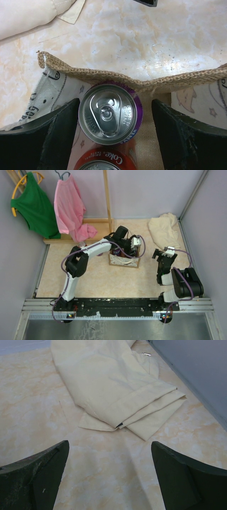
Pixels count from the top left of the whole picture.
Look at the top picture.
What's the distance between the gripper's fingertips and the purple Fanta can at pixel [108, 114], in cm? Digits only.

3.1

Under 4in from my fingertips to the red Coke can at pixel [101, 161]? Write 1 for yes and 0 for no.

1

